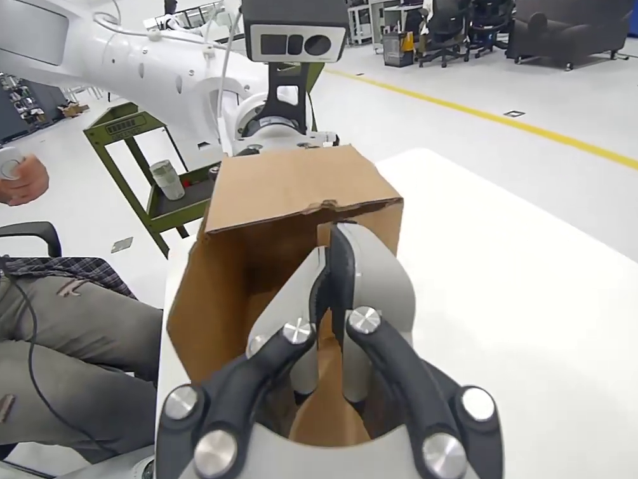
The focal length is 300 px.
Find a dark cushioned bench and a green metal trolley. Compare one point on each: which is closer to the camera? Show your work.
Dark cushioned bench: at (572, 27), depth ≈ 293.2 cm
Green metal trolley: at (128, 129), depth ≈ 77.0 cm
Comparison: 77.0 < 293.2
Closer to the camera: green metal trolley
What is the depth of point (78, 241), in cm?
196.7
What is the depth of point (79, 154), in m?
3.509
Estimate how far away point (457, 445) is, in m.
0.058
